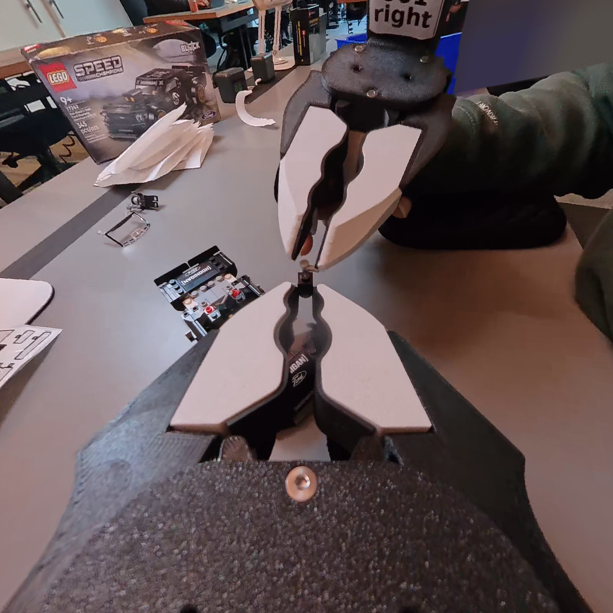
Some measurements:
Ranking the surface at (556,431) and the surface at (594,165) by depth, the farther comes out as the surface at (594,165).
Looking at the surface at (321,133) and the surface at (360,400), what sits nearer the lens is the surface at (360,400).
The surface at (262,83) is at a depth of 800 millimeters.
